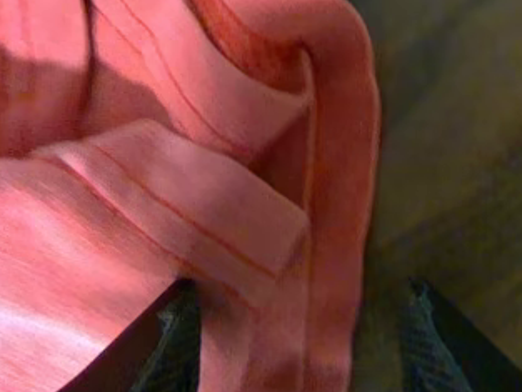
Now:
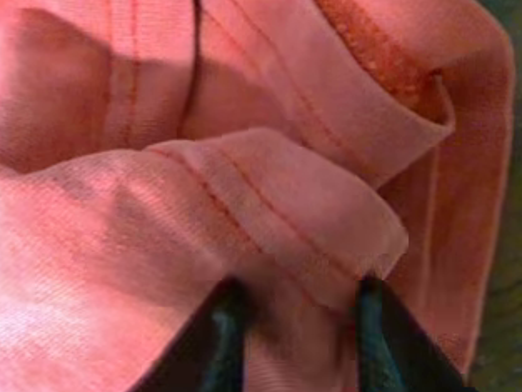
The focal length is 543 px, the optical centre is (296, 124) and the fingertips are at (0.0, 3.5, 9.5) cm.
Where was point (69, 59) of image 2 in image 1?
out of view
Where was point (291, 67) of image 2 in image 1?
[166, 57]
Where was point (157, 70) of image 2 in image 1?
[52, 69]
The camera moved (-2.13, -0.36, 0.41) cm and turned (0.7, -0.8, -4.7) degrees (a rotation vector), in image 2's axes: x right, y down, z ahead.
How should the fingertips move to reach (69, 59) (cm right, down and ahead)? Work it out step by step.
In image 1: out of view, so can't triangulate
Estimated depth ≈ 10.8 cm
Right of the camera = (x − centre x) × depth / focal length = (69 − 296) × 10.8 / 543 = -4.5 cm
Down from the camera = (y − centre y) × depth / focal length = (59 − 124) × 10.8 / 543 = -1.3 cm
From the fingertips = (right, down, depth) − fingertips = (-4.5, -1.3, 10.8) − (0.0, 3.5, 9.5) = (-4.5, -4.8, 1.3) cm
Would the fingertips close on that exact spot? no
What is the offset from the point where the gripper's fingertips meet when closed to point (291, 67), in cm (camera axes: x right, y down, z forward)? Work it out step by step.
In image 1: (166, 57)
Lens distortion: small
With the camera's turn undone = (166, 57) rotated by (-0.7, 0.8, 4.7) degrees = (180, 54)
Shift in x = 180 − 291 = -111 px
Pixels from centre = 180 − 296 = -116 px
Depth = (focal length × move right − pixels from centre × move ahead) / shift = (543 × (-2.13) − (-116) × 0.41) / (-111) = (-1156.59 − (-47.56)) / (-111) = -1109.03 / (-111) = 10.0 cm
Right of the camera = (x − centre x) × depth / focal length = (291 − 296) × 10.0 / 543 = -0.1 cm
Down from the camera = (y − centre y) × depth / focal length = (67 − 124) × 10.0 / 543 = -1.0 cm
From the fingertips = (right, down, depth) − fingertips = (-0.1, -1.0, 10.0) − (0.0, 3.5, 9.5) = (-0.1, -4.5, 0.5) cm
Would the fingertips close on that exact spot? no
